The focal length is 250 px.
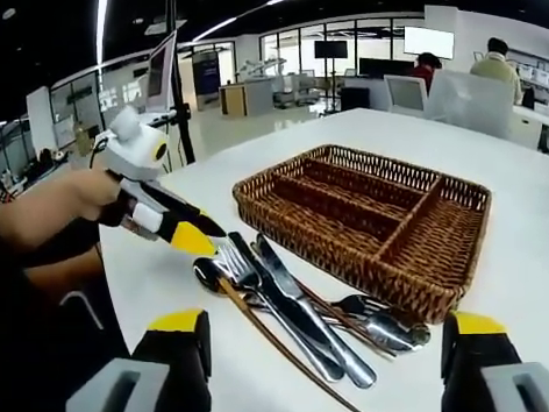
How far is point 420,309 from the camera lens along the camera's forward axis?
19.3 centimetres

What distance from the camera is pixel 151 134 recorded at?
24.5 cm

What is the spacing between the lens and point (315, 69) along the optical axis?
5181 millimetres

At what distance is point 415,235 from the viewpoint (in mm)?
295

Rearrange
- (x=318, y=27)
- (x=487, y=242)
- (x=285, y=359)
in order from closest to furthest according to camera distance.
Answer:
(x=285, y=359) → (x=487, y=242) → (x=318, y=27)

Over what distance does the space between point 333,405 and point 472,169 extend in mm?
595

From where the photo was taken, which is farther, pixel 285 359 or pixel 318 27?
pixel 318 27

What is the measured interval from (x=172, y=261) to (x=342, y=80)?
4657 millimetres

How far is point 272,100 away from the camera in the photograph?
4806 mm

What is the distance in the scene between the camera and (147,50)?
14.879 feet

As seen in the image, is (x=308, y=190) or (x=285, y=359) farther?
(x=308, y=190)

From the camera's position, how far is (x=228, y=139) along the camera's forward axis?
351.2 centimetres

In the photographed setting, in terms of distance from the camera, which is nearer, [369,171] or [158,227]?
[158,227]

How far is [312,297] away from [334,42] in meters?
4.26

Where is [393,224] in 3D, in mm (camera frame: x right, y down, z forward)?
(146, 23, 278)

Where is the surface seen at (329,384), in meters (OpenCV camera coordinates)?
(0.038, 0.149, 0.162)

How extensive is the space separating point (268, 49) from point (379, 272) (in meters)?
6.92

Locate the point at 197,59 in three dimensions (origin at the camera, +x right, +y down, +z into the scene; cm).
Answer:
(-211.6, -359.1, 520.1)

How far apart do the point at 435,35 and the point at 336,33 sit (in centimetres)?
338.0

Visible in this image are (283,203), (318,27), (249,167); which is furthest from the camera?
(318,27)

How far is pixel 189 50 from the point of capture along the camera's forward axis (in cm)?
520.0

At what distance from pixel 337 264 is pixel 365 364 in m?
0.12

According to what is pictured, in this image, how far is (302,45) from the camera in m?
5.17
